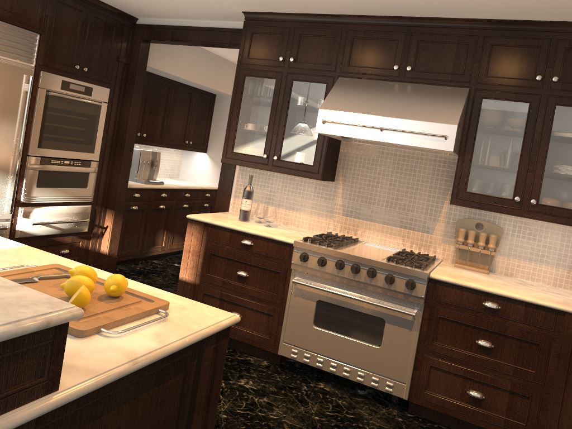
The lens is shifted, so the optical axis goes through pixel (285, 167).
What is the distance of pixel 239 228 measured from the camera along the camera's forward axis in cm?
361

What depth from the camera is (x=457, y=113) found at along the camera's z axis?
123 inches

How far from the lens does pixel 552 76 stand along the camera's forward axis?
310cm

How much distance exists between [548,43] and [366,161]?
147 cm

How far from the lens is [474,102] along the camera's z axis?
10.8 feet

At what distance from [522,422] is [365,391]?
96 centimetres

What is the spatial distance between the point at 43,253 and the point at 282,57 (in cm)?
240

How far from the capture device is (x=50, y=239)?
14.5 feet

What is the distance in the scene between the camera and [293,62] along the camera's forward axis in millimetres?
3854

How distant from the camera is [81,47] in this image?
4384mm

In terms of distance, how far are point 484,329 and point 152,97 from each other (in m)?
4.28

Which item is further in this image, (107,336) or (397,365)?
(397,365)

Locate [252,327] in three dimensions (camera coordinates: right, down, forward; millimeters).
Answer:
(-240, 1154, 3564)

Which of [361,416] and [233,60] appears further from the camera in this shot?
[233,60]

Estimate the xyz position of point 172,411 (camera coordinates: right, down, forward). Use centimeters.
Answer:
(-34, 74, 149)

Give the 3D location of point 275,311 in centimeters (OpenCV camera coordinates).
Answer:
(-7, 101, 348)

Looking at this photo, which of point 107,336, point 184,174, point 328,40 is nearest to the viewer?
point 107,336

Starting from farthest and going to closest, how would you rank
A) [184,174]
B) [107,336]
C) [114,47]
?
[184,174] → [114,47] → [107,336]

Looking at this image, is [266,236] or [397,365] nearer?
[397,365]

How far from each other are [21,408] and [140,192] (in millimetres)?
4522

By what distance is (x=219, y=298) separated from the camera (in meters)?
3.68

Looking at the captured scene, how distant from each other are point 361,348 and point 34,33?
3463mm

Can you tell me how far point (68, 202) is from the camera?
4522 millimetres
